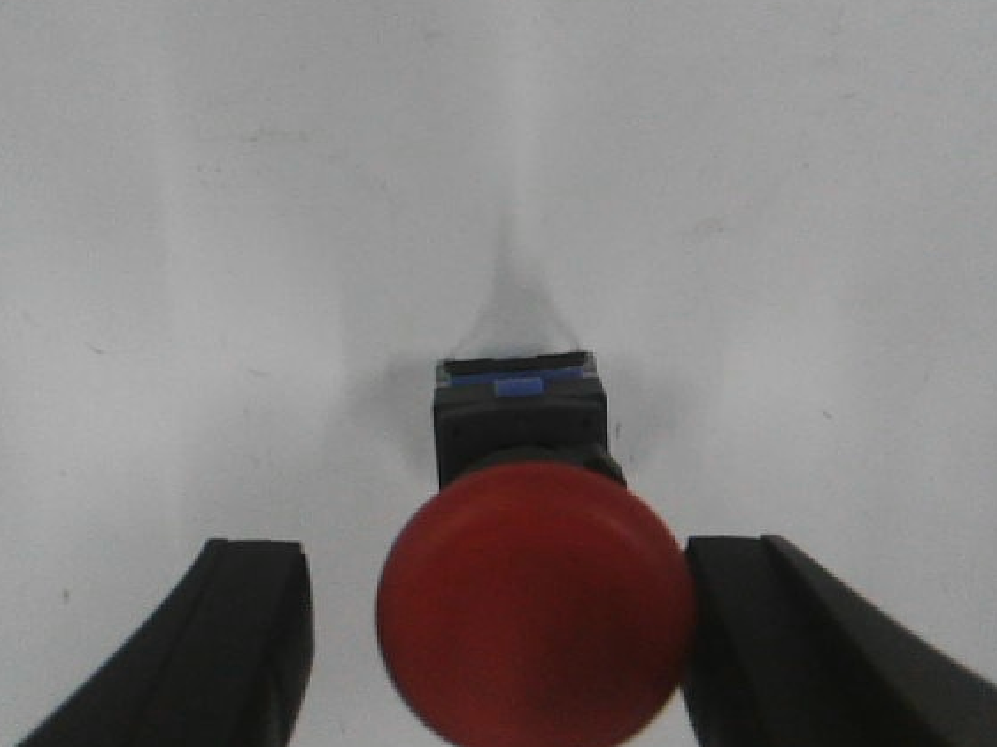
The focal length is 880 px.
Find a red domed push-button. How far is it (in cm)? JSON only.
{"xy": [535, 606], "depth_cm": 10.5}
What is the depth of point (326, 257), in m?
0.173
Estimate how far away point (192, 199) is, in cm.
16.8
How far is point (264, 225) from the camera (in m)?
0.170
